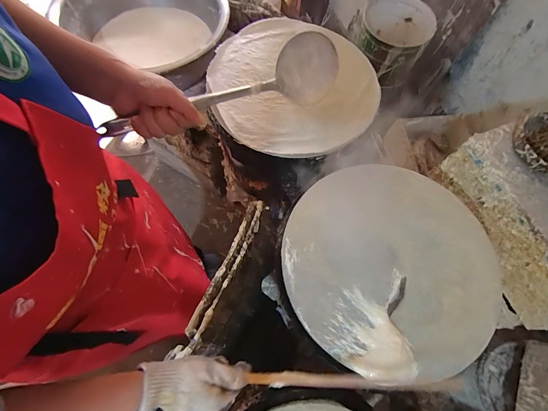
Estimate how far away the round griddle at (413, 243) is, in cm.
52.8
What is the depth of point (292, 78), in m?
0.384
